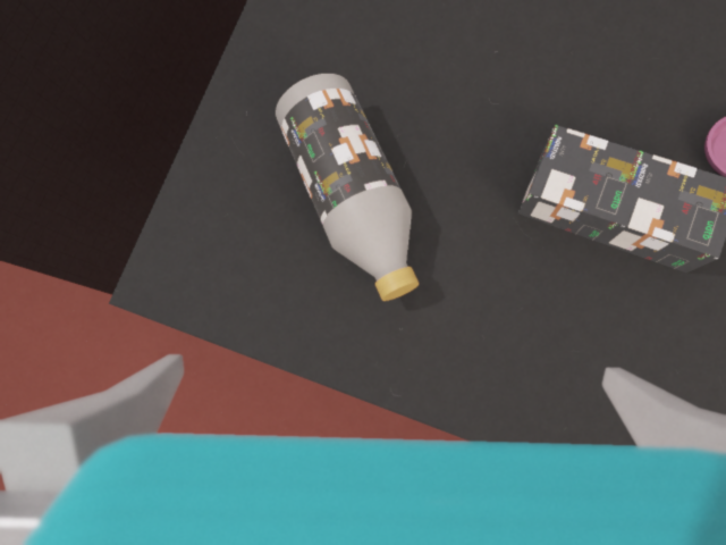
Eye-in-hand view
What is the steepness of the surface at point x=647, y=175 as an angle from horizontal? Approx. 0 deg
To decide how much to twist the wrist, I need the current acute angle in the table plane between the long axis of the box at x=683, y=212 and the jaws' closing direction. Approx. 22 deg
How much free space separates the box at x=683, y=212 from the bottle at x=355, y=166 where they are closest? Approx. 3.4 in
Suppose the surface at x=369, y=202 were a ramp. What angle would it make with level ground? Approx. 9 deg
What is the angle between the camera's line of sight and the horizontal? Approx. 75 deg
